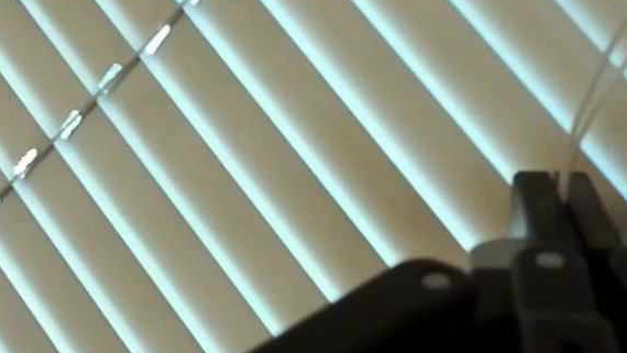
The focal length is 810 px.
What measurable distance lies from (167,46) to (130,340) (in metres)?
0.086

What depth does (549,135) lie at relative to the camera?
0.196m

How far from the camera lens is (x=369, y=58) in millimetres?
213

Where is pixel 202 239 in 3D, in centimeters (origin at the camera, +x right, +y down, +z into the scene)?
(-3.1, 1.7, 23.4)

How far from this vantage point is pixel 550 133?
196 mm

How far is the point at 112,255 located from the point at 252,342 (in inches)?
1.97

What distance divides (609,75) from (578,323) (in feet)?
0.350

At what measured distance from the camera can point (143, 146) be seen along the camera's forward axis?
240 millimetres

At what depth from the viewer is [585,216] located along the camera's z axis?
0.142 meters

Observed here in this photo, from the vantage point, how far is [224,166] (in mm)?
231

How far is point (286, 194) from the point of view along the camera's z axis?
22.4 cm

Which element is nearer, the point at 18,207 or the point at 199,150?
the point at 199,150

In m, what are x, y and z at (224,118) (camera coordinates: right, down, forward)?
(-0.024, -0.017, 0.230)

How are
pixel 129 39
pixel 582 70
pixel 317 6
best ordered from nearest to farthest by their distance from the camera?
pixel 582 70 → pixel 317 6 → pixel 129 39

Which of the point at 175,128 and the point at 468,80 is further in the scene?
the point at 175,128

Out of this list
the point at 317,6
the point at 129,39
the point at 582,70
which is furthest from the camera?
the point at 129,39

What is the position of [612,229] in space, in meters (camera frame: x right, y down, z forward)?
(0.052, 0.009, 0.136)

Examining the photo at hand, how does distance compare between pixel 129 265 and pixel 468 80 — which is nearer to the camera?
pixel 468 80

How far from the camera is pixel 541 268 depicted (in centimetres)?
12.2

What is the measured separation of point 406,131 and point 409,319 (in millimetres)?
105

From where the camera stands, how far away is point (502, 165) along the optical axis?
201 millimetres

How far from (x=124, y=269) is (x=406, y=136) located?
9.3 cm

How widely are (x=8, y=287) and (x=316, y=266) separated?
10.0 cm
